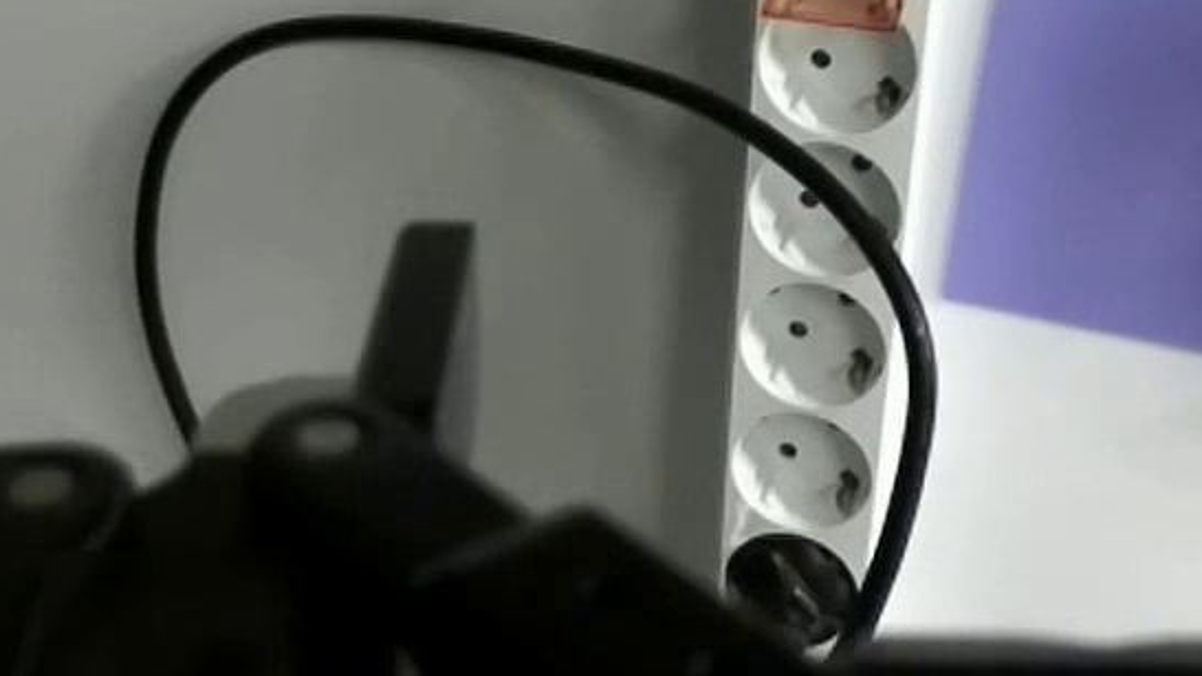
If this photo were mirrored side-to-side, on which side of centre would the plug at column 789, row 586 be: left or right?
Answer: Left
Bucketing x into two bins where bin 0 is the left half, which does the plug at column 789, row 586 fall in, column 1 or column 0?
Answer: Column 1
